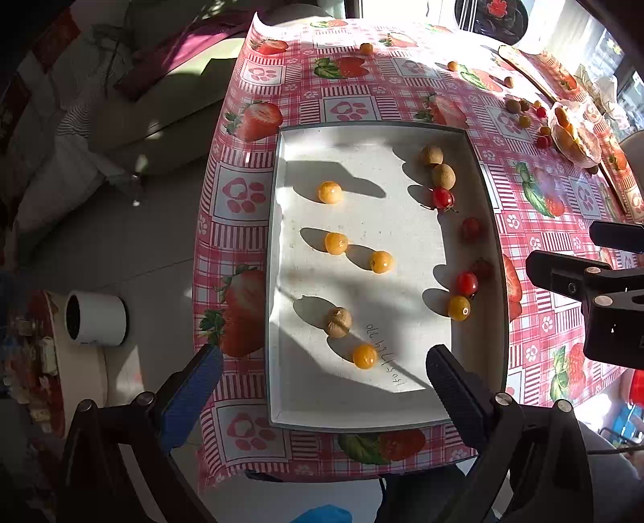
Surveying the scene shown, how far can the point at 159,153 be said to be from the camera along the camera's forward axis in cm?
72.5

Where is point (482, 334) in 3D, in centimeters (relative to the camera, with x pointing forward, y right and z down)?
(20.5, 15.6, 5.9)

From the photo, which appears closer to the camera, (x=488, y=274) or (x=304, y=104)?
(x=488, y=274)

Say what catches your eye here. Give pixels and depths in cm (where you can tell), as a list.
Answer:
- grey tray [493, 242]: 19.5 cm
- white cylinder [94, 318]

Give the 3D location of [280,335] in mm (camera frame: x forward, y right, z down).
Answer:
(226, -41, 57)

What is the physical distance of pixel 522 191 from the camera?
0.231 meters

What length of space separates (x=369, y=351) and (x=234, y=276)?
145 mm

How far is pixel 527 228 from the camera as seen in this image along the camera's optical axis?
22.2cm

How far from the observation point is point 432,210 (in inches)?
9.21

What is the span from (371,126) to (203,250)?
0.215 m

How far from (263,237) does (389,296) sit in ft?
0.452

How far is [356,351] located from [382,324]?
35 mm

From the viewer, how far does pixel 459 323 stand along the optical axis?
21.0cm

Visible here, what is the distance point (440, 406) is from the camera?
19.5 cm

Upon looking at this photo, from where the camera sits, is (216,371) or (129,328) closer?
(216,371)

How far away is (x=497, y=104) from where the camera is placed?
26.2 cm

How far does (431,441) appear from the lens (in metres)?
0.190

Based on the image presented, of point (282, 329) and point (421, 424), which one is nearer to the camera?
point (421, 424)
